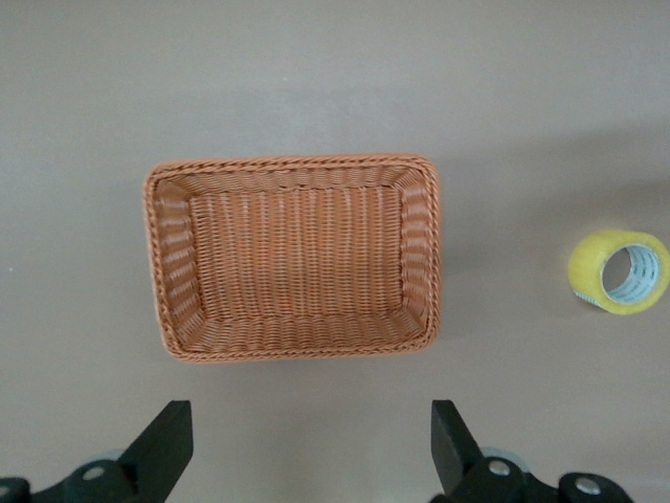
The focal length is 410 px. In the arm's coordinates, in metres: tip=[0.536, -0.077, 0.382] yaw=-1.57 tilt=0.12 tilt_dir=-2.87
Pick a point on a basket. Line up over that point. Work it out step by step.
Basket: pixel (285, 257)
Going straight down, the gripper lands at: (320, 244)
Gap right in the image: about -0.048 m
Gap up in the image: about -0.016 m
Image right, in the arm's axes = (cos(yaw), sin(yaw)) = (cos(-1.57), sin(-1.57)) = (0.001, -1.000)
Image up, in the arm's axes = (-sin(yaw), cos(yaw)) = (1.000, 0.001)
Move = gap right * image right + gap up * image up = -0.048 * (0.001, -1.000) + (-0.016) * (1.000, 0.001) = (-0.016, 0.048) m
New position = tip + move = (0.536, -0.077) + (-0.016, 0.048) = (0.520, -0.029) m
Length of the move = sqrt((-0.016)^2 + 0.048^2) = 0.051 m
Already lined up (within 0.02 m)? 0.051 >= 0.02, so no
